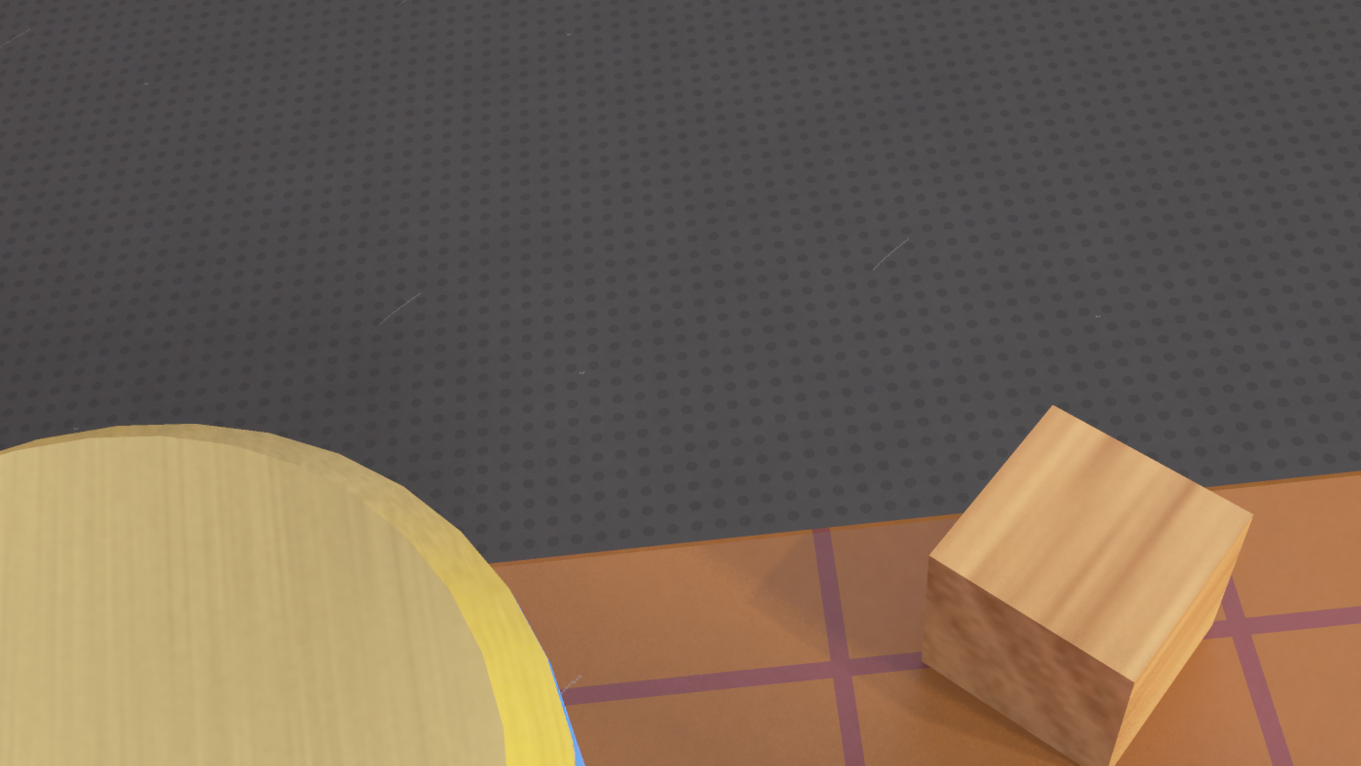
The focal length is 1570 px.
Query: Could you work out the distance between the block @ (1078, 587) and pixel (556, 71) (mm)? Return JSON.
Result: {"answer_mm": 1115}
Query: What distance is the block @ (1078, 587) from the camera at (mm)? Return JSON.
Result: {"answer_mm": 196}
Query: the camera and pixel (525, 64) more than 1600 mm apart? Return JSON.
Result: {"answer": false}
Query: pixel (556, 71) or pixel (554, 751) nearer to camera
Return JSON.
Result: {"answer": "pixel (554, 751)"}
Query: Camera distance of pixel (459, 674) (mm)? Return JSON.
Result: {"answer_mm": 106}
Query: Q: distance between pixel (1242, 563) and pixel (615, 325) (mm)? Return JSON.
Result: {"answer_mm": 883}
